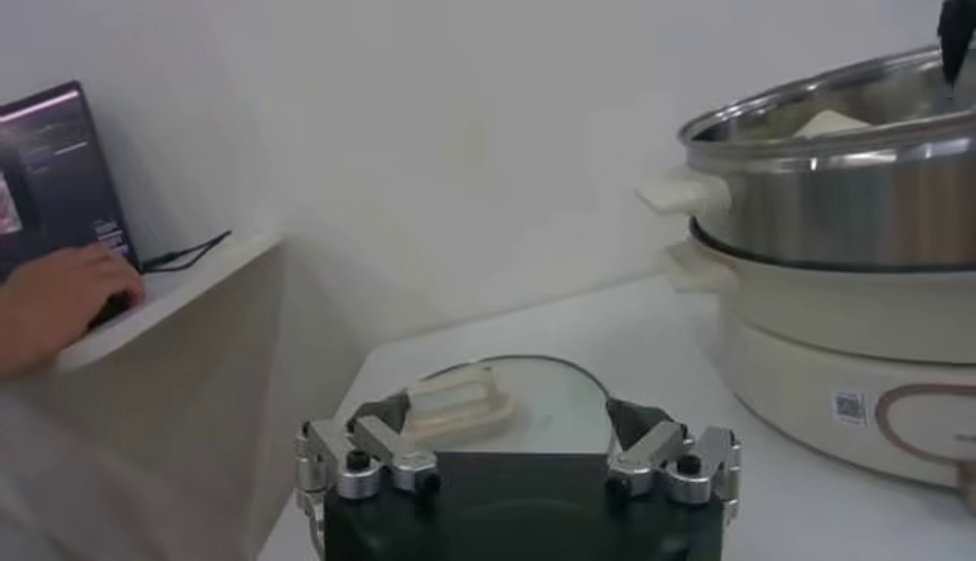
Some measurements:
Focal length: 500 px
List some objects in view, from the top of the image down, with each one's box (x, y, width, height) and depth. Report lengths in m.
laptop: [0, 82, 139, 200], 0.658 m
white electric pot: [659, 239, 317, 125], 0.250 m
white electric pot: [718, 314, 258, 177], 0.276 m

